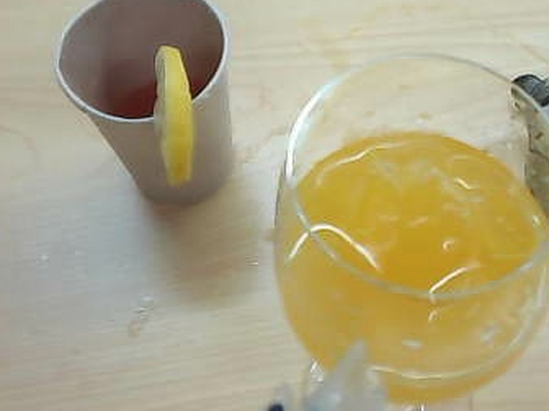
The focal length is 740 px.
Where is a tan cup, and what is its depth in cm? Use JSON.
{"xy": [108, 46], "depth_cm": 34.5}
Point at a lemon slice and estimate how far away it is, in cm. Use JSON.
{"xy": [174, 111], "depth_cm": 26.9}
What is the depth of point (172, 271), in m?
0.36
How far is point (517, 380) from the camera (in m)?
0.34
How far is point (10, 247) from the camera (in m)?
0.36
